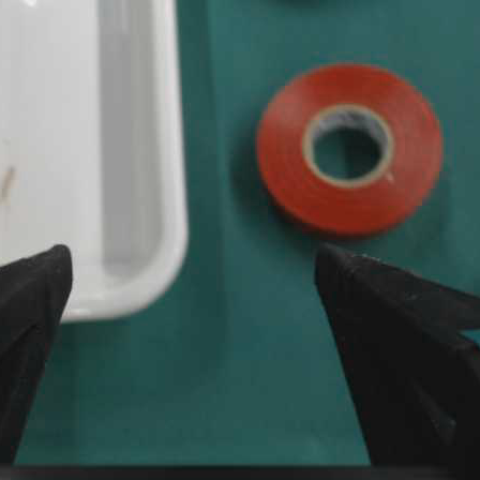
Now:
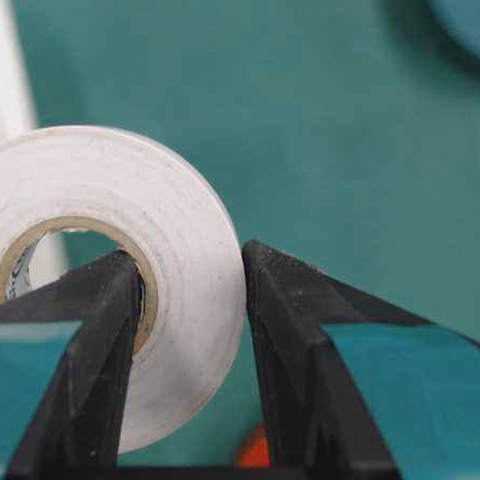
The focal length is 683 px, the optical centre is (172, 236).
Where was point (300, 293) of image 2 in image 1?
on the gripper
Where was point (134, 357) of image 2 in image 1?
moved
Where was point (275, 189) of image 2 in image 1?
out of view
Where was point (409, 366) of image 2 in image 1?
on the gripper
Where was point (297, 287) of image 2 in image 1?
on the gripper
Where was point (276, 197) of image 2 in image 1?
out of view
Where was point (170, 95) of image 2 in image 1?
out of view
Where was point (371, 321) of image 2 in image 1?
on the gripper
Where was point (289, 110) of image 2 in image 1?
out of view
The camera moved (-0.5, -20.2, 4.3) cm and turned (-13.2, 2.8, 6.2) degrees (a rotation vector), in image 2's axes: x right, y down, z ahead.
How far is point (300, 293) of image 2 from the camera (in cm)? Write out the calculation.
Same point in image 1: it moves with the camera, so can't triangulate
Estimated depth ~ 10.6 cm
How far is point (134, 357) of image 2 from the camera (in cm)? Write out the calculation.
Same point in image 1: it moved, so can't triangulate
Estimated depth ~ 13.5 cm
